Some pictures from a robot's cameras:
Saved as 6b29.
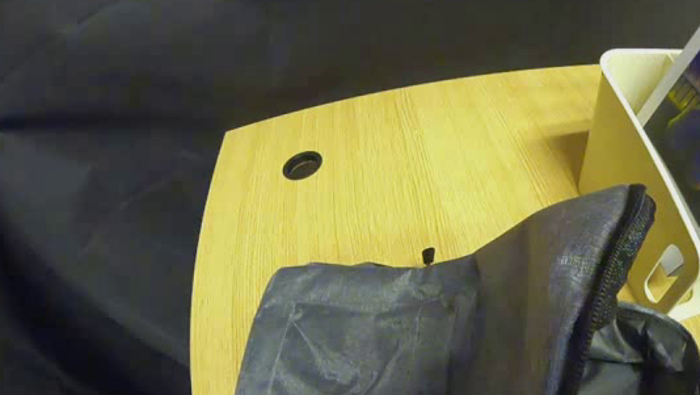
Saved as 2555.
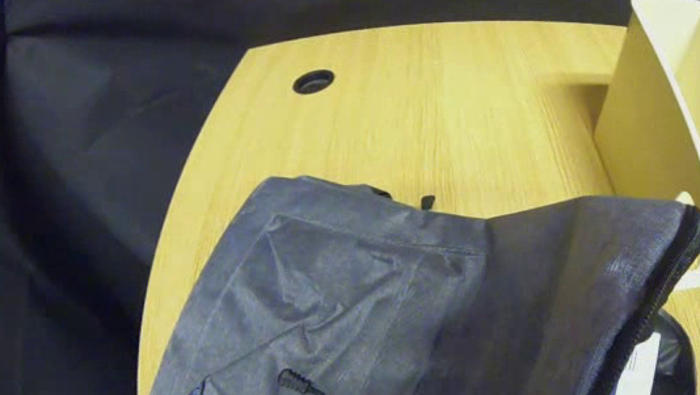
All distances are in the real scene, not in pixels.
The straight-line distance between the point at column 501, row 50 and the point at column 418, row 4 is 152 millimeters.
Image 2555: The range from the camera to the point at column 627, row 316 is 87 millimeters.
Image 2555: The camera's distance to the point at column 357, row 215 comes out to 349 millimeters.
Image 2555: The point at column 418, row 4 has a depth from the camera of 575 millimeters.
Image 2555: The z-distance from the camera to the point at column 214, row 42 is 644 millimeters.
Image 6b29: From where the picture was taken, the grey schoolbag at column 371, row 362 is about 325 millimeters away.
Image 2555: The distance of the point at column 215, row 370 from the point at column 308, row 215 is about 162 millimeters.
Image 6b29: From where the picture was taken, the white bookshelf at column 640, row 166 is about 295 millimeters away.
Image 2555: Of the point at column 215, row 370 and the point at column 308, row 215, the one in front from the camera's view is the point at column 215, row 370.
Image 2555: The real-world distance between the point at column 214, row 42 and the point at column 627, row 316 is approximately 721 millimeters.
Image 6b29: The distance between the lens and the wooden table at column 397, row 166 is 559 millimeters.
